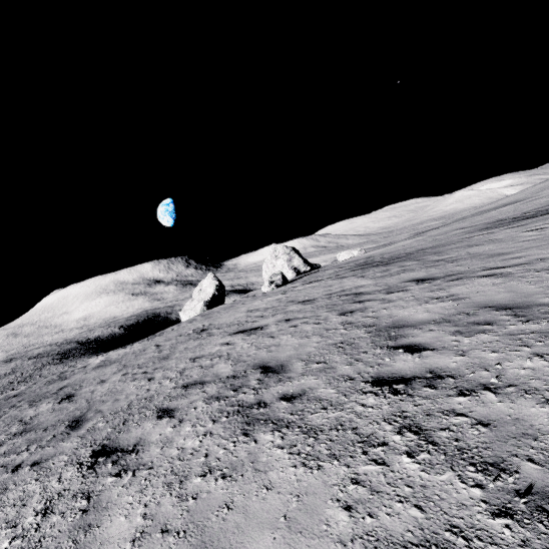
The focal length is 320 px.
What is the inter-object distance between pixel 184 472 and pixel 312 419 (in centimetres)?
154

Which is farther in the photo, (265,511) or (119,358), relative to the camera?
(119,358)

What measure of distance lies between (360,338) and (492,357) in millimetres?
2328

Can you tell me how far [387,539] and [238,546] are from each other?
1090 mm

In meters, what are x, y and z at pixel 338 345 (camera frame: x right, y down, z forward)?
(1.18, 1.34, 6.06)

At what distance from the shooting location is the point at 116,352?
1763 centimetres

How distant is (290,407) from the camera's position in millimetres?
4223

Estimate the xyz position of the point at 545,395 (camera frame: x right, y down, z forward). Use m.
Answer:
(2.55, 1.15, 3.13)

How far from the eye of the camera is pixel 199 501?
3.01 m

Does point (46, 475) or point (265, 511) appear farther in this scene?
point (46, 475)

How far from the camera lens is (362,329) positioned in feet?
21.7

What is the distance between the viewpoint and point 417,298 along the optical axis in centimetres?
759

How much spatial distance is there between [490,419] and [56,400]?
10660 millimetres

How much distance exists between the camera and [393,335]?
5.75 meters

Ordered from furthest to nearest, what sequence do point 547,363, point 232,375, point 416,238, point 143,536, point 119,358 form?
point 416,238 → point 119,358 → point 232,375 → point 547,363 → point 143,536

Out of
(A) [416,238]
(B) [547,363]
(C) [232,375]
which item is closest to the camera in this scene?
(B) [547,363]

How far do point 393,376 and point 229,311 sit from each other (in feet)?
48.6

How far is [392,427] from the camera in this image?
10.8 feet

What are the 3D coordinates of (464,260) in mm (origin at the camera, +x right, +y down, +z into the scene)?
(6004, -401, 10393)

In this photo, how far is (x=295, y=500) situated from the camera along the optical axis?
270cm

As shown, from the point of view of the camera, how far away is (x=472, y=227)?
21.0 metres

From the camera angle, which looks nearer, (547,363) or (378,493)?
(378,493)

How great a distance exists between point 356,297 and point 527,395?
684cm
